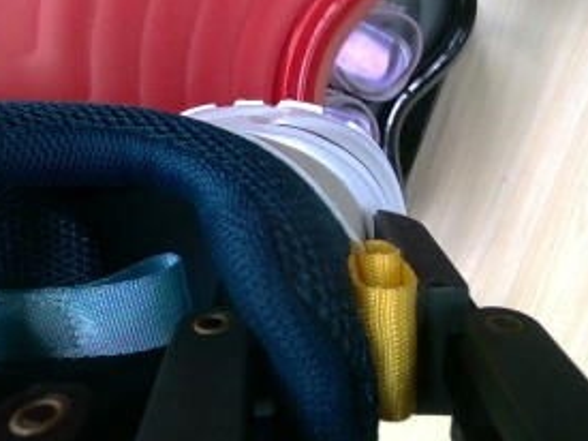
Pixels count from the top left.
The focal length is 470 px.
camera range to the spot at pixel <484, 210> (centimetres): 46
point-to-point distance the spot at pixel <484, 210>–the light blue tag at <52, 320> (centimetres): 44
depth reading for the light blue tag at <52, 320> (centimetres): 9
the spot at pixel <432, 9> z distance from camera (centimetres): 36
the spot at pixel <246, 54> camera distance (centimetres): 19
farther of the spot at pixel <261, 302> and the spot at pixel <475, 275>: spot at pixel <475, 275>
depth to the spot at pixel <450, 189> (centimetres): 47
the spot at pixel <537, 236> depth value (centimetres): 45
